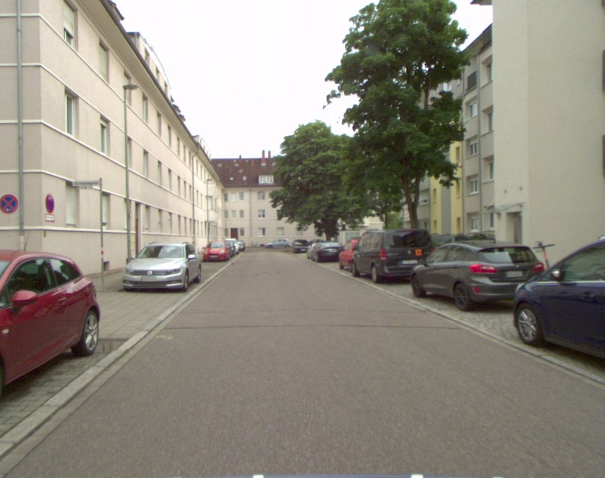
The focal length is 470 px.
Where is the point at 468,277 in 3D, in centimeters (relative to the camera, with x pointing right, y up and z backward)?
(330, -79, -990)

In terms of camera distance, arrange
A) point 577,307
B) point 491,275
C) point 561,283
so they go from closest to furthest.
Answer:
point 577,307, point 561,283, point 491,275

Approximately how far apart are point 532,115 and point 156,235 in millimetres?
19710

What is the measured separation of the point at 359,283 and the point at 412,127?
530 inches

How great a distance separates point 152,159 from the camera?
26284 mm

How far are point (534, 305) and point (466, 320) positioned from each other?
3249 millimetres

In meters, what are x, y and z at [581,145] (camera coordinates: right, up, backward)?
(8.95, 3.03, -16.29)

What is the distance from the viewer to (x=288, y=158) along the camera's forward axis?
63.2m

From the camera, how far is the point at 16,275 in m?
4.60

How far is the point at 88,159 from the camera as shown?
1622 cm

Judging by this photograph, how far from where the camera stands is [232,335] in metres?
8.05

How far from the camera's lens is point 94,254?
16738 millimetres

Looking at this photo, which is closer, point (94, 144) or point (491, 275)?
point (491, 275)

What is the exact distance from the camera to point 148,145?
25479 mm

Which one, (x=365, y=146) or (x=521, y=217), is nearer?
(x=521, y=217)

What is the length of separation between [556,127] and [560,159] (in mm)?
1060

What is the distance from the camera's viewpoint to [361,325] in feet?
29.8

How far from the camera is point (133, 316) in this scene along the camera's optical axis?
9.74 m

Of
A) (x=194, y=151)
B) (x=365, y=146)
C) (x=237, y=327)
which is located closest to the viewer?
(x=237, y=327)

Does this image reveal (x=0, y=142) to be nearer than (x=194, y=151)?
Yes

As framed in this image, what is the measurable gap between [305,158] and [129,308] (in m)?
52.9

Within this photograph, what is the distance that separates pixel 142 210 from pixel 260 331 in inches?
701

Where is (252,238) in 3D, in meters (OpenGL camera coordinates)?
(-8.79, 0.07, -77.97)
